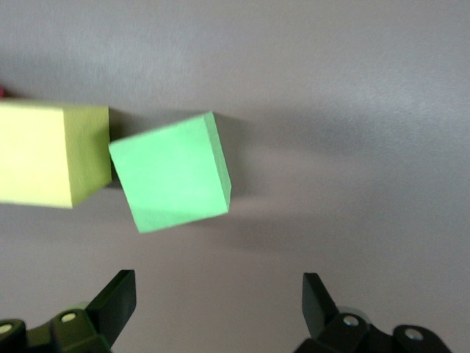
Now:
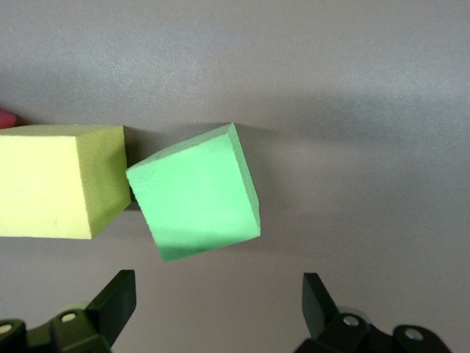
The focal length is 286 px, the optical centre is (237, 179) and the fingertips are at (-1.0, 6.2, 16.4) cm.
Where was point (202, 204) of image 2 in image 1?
[177, 180]
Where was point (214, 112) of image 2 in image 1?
[194, 101]
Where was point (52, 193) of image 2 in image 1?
[37, 162]
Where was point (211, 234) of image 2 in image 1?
[183, 208]
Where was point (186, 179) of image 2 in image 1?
[163, 156]
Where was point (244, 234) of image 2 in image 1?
[213, 210]
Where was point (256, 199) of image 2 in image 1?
[229, 183]
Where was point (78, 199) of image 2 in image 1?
[61, 169]
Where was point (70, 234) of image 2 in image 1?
[52, 202]
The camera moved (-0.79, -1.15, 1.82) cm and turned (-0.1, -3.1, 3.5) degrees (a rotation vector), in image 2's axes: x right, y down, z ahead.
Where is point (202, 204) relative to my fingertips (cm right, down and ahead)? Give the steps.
Match in image 1: (177, 180)
Lens distortion: small
Without the rotation = (177, 180) rotated by (0.1, 3.1, -3.5) degrees = (193, 183)
Disparity in y = 183 - 204 = -21 px
Pixels from centre = 183 - 179 = 4 px
Depth = (focal length × move down - pixels from centre × move ahead) / disparity = (286 × (-1.15) - 4 × 1.82) / (-21) = (-328.9 - 7.28) / (-21) = -336.18 / (-21) = 16.0 cm
Right of the camera = (x - centre x) × depth / focal length = (202 - 237) × 16.0 / 286 = -2.0 cm
Down from the camera = (y - centre y) × depth / focal length = (204 - 179) × 16.0 / 286 = 1.4 cm
From the fingertips = (right, down, depth) - fingertips = (-2.0, 1.4, 16.0) - (-1.0, 6.2, 16.4) = (-1.0, -4.8, -0.4) cm
Between the fingers? no
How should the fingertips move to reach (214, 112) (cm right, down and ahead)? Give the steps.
Match in image 1: (194, 101)
Lens distortion: small
Without the rotation = (194, 101) rotated by (0.1, 3.1, -3.5) degrees = (205, 103)
Disparity in x = 205 - 214 = -9 px, too small to triangulate
Depth by eye ≈ 20.0 cm
Right of the camera = (x - centre x) × depth / focal length = (214 - 237) × 20.0 / 286 = -1.6 cm
Down from the camera = (y - centre y) × depth / focal length = (112 - 179) × 20.0 / 286 = -4.7 cm
From the fingertips = (right, down, depth) - fingertips = (-1.6, -4.7, 20.0) - (-1.0, 6.2, 16.4) = (-0.6, -10.9, 3.6) cm
Between the fingers? no
